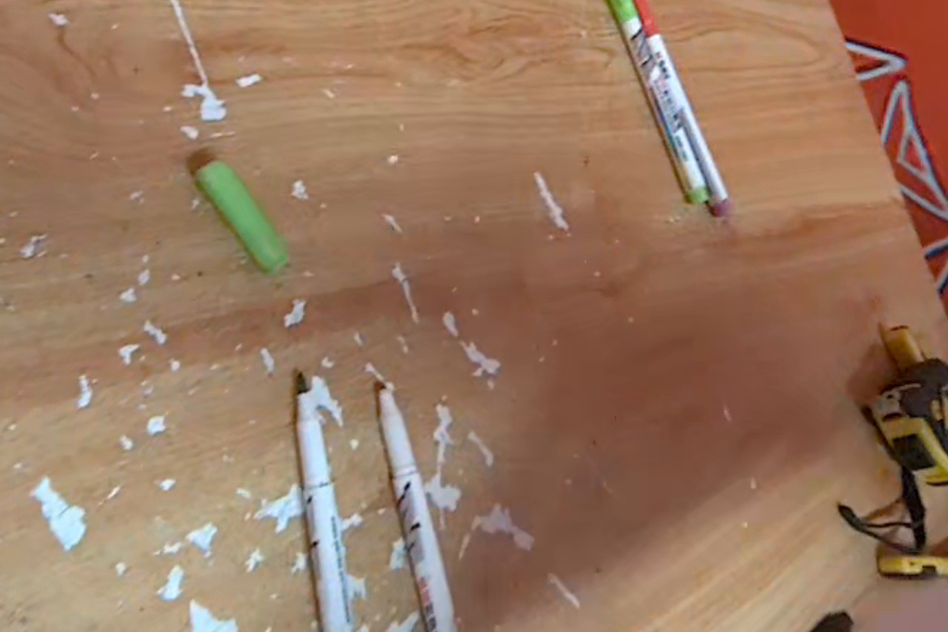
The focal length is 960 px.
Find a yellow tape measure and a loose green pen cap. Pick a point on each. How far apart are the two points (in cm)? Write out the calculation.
Yellow tape measure: at (934, 439), depth ≈ 54.3 cm
Loose green pen cap: at (242, 218), depth ≈ 33.4 cm
Offset in the image plane ≈ 37.6 cm
Depth offset = 54.3 - 33.4 = 20.9 cm
Straight-line distance = √(offset in the image plane² + depth offset²) = √(37.6² + 20.9²) = 43.0 cm
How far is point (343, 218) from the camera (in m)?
0.372
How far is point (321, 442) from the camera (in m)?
0.326
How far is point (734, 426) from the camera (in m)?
0.484
